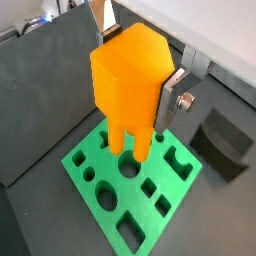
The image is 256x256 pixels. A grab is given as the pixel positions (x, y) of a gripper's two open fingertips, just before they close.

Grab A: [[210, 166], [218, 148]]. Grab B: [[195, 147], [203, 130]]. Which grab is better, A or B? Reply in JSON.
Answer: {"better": "A", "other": "off_balance"}

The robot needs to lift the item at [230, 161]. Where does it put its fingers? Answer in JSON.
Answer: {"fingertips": [[195, 151], [219, 146]]}

